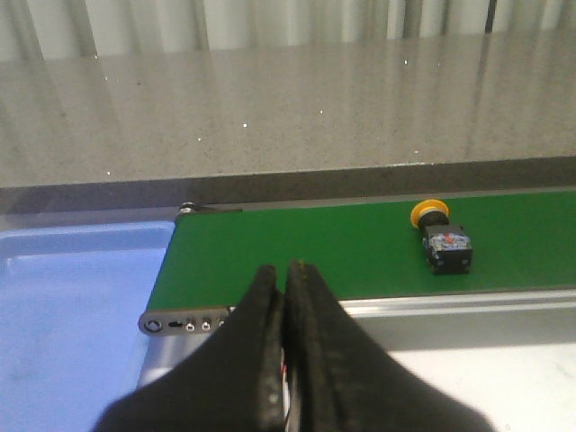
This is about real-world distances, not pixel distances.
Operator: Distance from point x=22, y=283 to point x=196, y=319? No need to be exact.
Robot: Roughly 279 millimeters
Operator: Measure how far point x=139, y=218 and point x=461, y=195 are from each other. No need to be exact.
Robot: Roughly 413 millimeters
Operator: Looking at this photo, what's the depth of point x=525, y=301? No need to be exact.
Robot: Roughly 385 millimeters
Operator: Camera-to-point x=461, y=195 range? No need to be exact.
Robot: Roughly 556 millimeters
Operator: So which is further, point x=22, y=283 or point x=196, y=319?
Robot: Point x=22, y=283
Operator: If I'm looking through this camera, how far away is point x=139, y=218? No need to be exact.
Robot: Roughly 576 millimeters
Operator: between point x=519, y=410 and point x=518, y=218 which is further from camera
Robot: Point x=518, y=218
